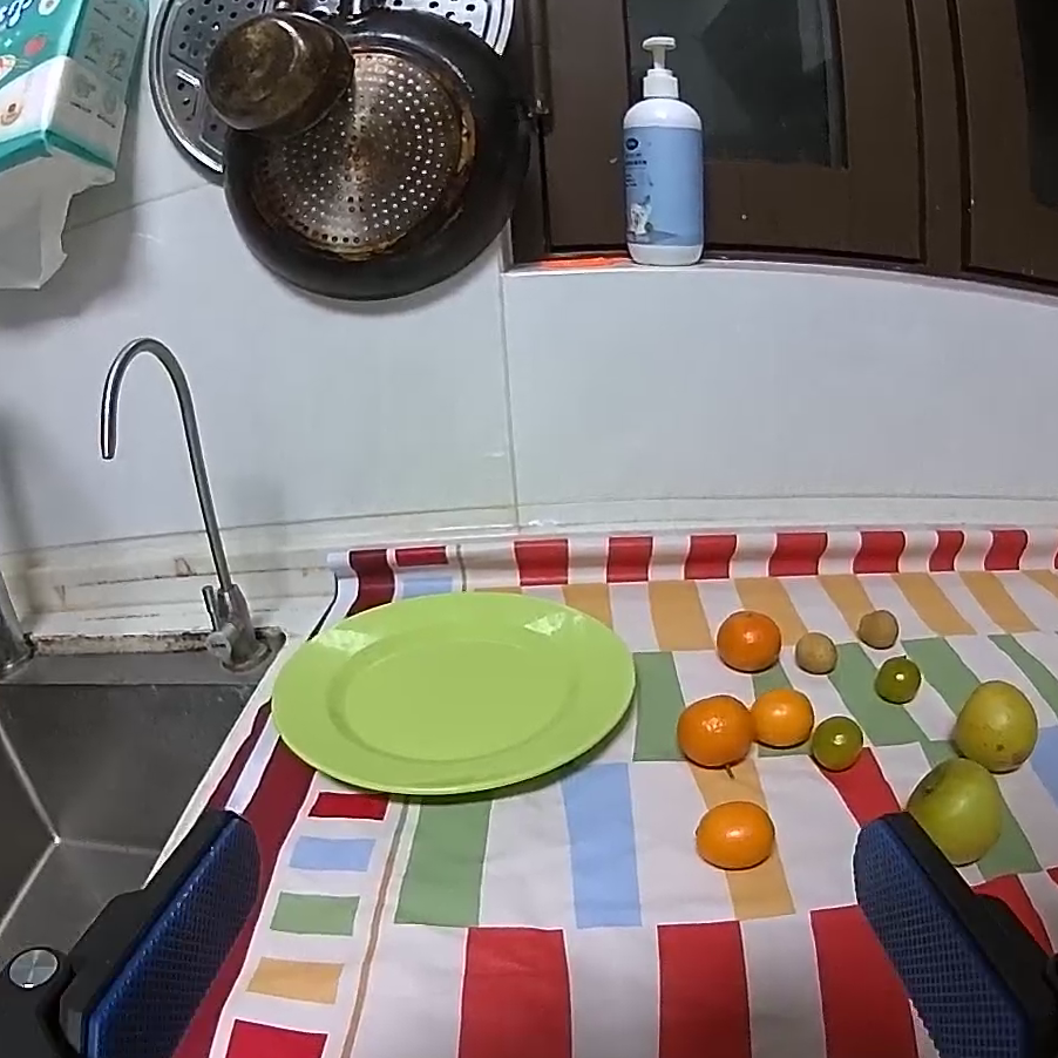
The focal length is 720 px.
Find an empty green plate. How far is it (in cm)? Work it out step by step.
Position in the image: (452, 692)
Endpoints: (271, 710), (636, 677)
Apparent size = √((636 − 271)² + (710 − 677)²) = 366 px
True size ≈ 21.7 cm
Distance = focal length × true size ÷ apparent size = 720 × 21.7 ÷ 366 = 42.7 cm
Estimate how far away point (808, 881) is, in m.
0.298
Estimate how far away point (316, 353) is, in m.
0.516
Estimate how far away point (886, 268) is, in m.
0.537
